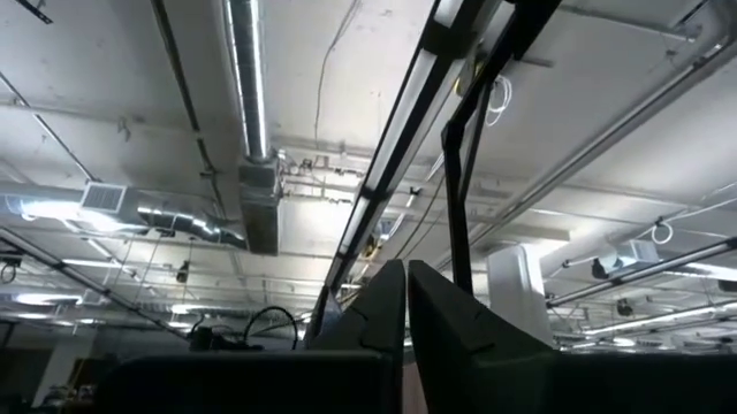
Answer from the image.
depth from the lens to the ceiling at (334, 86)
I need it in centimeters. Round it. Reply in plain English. The ceiling at (334, 86) appears at a camera distance of 146 centimeters.
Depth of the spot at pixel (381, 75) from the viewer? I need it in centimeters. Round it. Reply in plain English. The spot at pixel (381, 75) sits 139 centimeters from the camera.
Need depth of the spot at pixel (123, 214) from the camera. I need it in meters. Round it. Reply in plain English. The spot at pixel (123, 214) has a depth from the camera of 2.30 meters.
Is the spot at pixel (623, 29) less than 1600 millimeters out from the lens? Yes.
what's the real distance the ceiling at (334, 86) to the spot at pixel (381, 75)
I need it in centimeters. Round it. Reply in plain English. A straight line from the ceiling at (334, 86) to the spot at pixel (381, 75) would be 20 centimeters long.
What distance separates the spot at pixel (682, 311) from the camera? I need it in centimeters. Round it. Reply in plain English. Relative to the camera, the spot at pixel (682, 311) sits at a depth of 324 centimeters.
